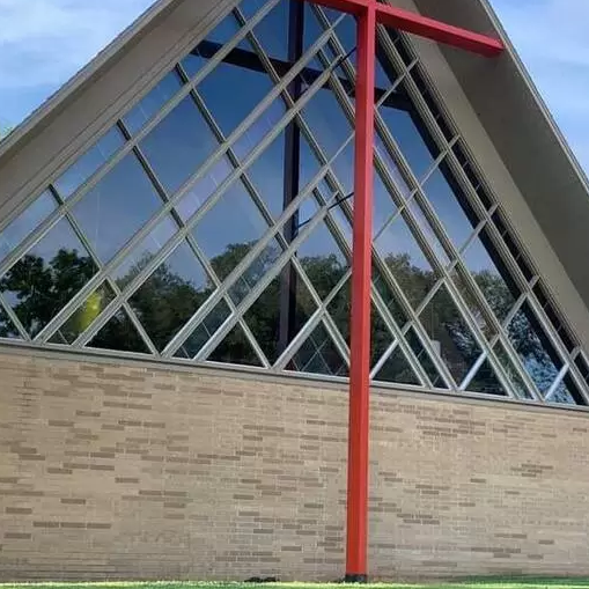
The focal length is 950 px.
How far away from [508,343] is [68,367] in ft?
21.9

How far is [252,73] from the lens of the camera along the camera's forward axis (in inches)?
507

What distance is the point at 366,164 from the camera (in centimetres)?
1183

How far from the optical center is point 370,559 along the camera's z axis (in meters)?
12.4

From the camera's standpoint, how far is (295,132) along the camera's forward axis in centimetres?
1311

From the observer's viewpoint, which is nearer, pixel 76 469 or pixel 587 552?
pixel 76 469

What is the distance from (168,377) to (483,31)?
676 centimetres

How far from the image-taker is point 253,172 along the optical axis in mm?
12627

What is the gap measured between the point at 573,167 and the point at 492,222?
61.9 inches

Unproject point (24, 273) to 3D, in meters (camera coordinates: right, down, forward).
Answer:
(-3.08, -0.24, 10.88)

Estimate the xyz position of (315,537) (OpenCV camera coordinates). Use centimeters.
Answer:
(26, 298, 1196)

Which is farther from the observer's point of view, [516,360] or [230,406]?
[516,360]

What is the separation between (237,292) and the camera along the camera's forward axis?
12.1m

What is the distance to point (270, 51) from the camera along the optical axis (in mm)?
13117

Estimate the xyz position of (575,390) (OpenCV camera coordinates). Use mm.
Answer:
(4318, 1465, 14803)

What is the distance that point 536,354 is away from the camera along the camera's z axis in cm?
1460

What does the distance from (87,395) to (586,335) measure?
26.2ft

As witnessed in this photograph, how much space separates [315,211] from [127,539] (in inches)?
192

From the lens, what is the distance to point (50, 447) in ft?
35.1

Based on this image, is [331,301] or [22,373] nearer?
[22,373]

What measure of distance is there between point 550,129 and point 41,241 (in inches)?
286
